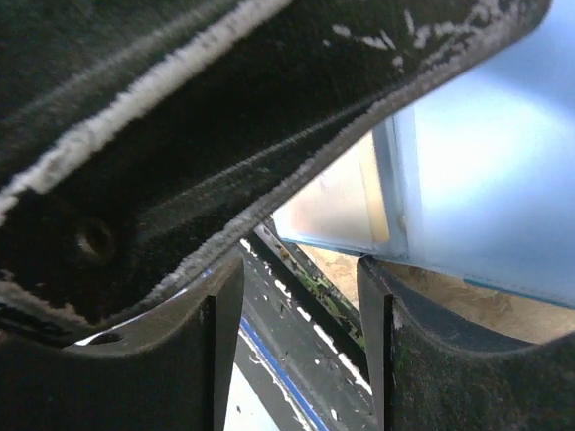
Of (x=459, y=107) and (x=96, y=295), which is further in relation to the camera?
(x=459, y=107)

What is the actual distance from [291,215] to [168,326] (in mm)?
89

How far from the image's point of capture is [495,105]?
0.287ft

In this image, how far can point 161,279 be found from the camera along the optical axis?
0.184ft

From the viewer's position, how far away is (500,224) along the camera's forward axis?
0.095m

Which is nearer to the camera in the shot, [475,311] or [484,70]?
[484,70]

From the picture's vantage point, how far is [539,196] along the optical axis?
0.086m

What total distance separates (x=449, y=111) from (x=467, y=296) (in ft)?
0.185

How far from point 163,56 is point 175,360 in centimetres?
5.2

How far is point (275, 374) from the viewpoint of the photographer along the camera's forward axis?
24.3 cm

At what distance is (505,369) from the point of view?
4.4cm

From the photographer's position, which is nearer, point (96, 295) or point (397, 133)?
point (96, 295)

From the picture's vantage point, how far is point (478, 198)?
0.319ft

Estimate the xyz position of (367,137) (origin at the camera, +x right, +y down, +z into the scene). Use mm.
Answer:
(24, -24, 118)

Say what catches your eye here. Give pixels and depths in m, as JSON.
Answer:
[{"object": "card", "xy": [337, 204], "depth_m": 0.141}]

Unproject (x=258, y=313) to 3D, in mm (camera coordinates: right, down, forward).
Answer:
(-17, 59, 237)

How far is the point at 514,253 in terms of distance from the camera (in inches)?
3.72

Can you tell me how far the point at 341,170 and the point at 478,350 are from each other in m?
0.082
